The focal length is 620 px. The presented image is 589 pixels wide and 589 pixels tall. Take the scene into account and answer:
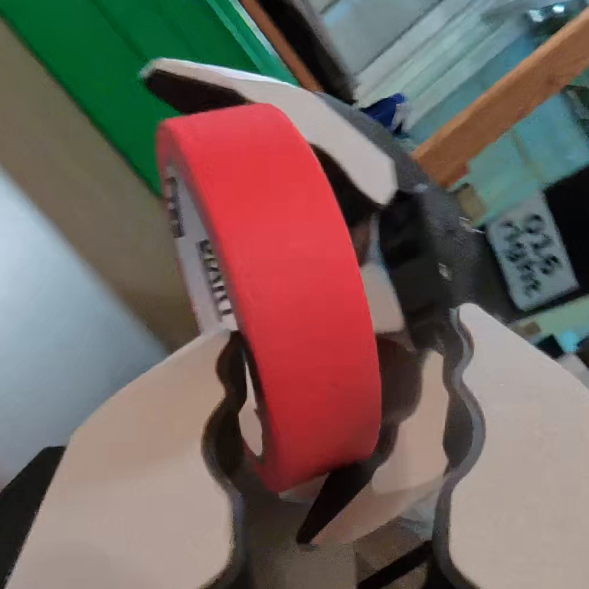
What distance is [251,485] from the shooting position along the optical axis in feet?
0.874

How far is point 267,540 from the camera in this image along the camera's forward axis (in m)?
0.246

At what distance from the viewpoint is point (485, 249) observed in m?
0.254

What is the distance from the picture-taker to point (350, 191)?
20.3 cm

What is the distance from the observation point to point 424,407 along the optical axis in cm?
18.0

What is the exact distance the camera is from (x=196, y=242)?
198 mm

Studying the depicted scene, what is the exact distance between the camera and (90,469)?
8.7cm
